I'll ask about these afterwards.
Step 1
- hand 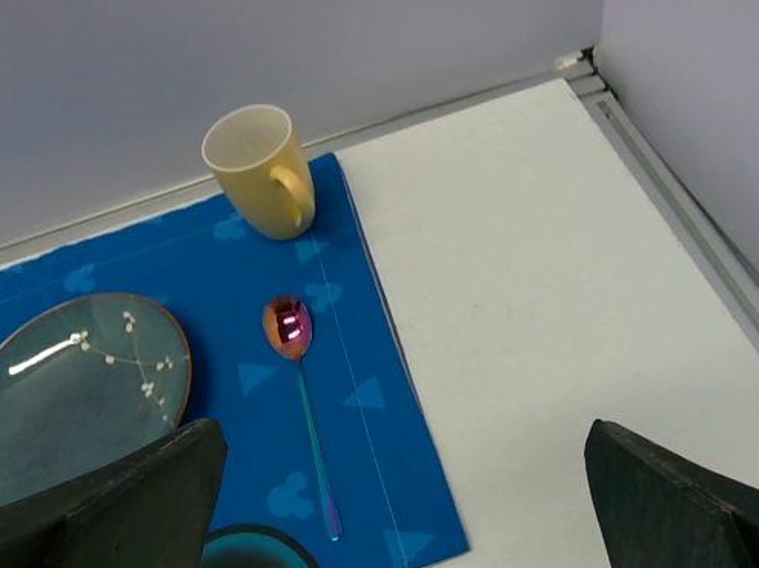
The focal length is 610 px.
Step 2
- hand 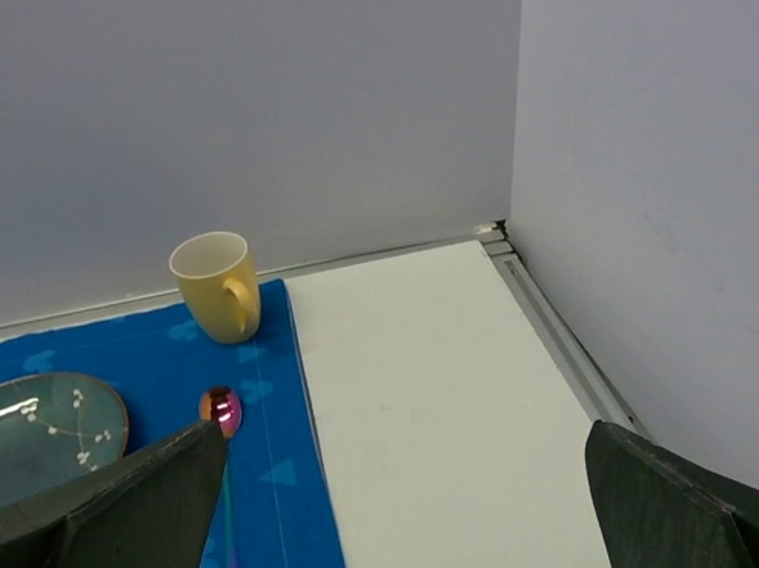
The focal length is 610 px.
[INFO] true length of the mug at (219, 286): 12 centimetres
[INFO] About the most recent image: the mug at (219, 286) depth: 59 centimetres
